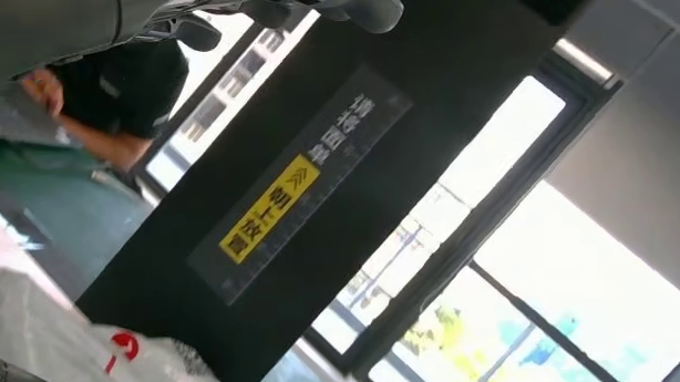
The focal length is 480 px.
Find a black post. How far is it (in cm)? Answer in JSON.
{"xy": [326, 189], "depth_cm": 34.2}
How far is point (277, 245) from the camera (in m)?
0.338
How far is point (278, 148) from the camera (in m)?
0.352
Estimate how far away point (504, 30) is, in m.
0.348
